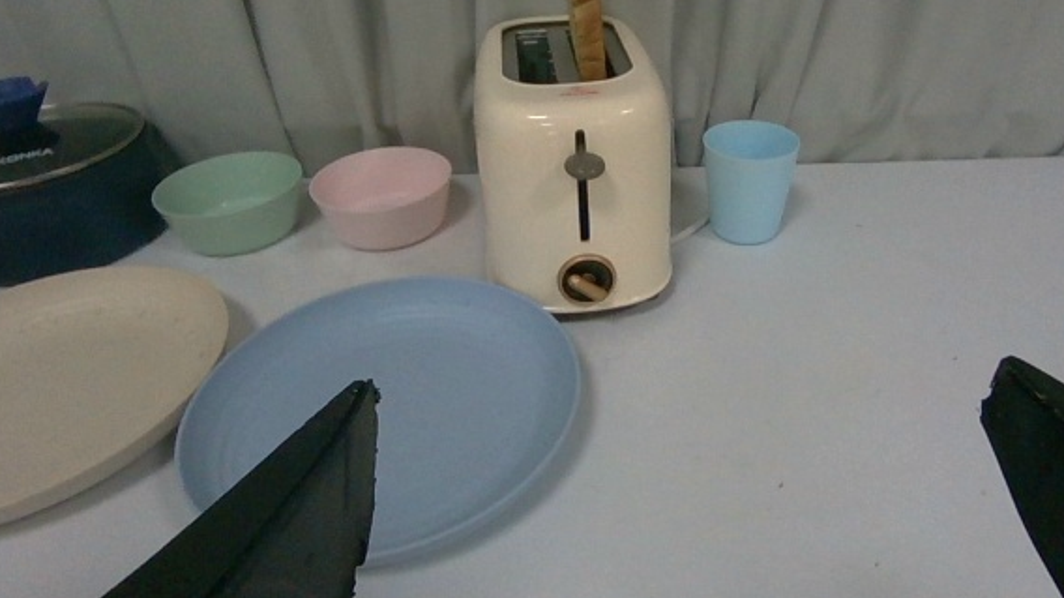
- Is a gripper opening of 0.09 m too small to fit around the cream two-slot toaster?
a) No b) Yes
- b) Yes
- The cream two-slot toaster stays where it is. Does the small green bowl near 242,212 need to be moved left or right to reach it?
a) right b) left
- a) right
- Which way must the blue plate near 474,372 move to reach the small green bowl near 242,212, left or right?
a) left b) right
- a) left
